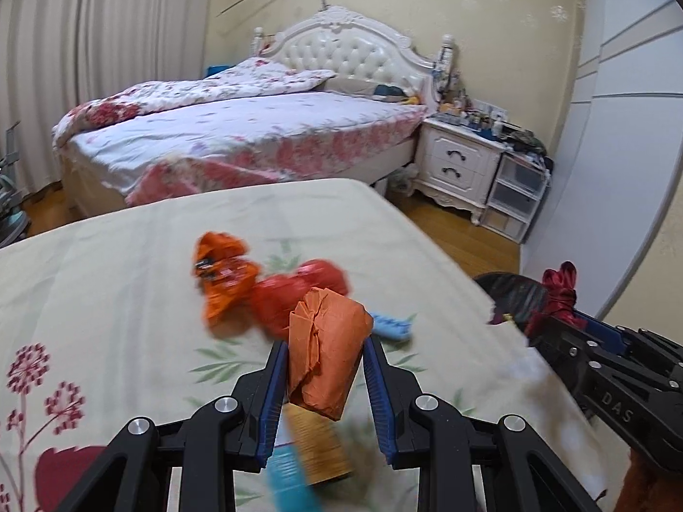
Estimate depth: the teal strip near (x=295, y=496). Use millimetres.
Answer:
125 mm
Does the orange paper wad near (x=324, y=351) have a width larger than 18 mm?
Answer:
yes
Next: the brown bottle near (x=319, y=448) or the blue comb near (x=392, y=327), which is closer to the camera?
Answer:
the brown bottle
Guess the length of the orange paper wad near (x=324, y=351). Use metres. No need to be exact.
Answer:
0.05 m
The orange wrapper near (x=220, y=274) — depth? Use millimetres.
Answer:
220 mm
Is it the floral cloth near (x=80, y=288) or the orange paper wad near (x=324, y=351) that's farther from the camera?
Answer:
the floral cloth
